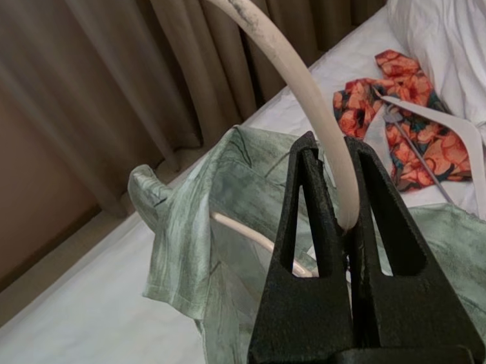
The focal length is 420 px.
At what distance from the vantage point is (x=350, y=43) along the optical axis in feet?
4.039

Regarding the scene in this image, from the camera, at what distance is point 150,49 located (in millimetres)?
1651

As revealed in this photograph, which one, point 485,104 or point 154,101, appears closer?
point 485,104

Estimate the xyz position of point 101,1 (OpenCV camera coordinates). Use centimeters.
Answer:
(-48.6, -63.3, 148.9)

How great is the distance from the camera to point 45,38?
1.444 metres

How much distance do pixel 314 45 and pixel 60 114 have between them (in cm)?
113.1

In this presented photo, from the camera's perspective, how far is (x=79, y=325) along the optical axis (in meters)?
0.854

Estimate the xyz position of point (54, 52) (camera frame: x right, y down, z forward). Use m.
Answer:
(-0.636, -0.446, 1.492)

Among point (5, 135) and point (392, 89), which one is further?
point (5, 135)

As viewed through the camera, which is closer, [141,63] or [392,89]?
[392,89]

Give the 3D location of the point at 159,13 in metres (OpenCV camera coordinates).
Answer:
(-0.298, -0.616, 1.531)

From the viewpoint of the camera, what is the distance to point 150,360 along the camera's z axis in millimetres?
775

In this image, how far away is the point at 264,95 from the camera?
6.212 feet

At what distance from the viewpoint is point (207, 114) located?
1790 mm

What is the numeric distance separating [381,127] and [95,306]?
0.729m

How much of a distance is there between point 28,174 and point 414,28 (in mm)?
1456

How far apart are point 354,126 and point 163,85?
102.5 centimetres

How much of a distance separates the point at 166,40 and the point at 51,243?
972mm

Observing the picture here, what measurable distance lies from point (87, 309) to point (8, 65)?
3.136 feet

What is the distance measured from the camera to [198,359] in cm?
75.1

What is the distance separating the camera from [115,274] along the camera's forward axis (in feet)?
2.969
